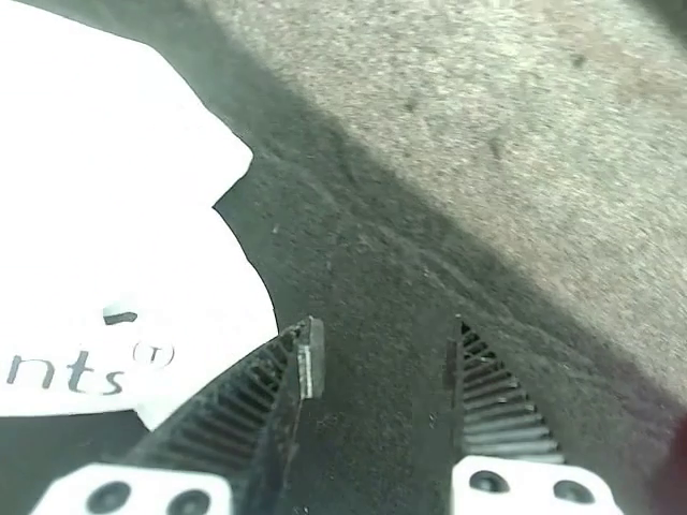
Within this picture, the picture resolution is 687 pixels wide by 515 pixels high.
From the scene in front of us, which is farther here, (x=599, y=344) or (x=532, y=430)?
(x=599, y=344)

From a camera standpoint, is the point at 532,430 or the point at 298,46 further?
the point at 298,46

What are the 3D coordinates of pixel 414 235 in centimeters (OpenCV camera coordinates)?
(3.1, -0.6, 19.9)

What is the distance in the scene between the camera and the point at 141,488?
0.241ft

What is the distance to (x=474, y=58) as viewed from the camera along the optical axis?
185mm

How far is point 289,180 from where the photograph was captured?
0.645 ft

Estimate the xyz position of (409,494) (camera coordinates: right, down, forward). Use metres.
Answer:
(0.033, 0.112, 0.225)

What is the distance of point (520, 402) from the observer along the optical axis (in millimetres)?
99

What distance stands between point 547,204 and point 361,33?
0.099 metres

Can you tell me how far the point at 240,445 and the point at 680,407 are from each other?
0.212 meters

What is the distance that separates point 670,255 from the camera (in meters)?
0.199

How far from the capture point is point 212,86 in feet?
0.623

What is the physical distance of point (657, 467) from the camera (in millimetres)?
221

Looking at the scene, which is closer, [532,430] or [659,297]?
[532,430]

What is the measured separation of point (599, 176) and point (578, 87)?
0.036m

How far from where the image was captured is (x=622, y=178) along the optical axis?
19.3 cm

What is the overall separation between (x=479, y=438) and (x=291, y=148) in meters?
0.137

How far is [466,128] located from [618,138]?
59 millimetres

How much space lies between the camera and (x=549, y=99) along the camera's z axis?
7.39 inches

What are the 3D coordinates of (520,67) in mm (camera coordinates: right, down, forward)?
(69, -70, 185)

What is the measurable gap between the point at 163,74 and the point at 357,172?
8.3cm
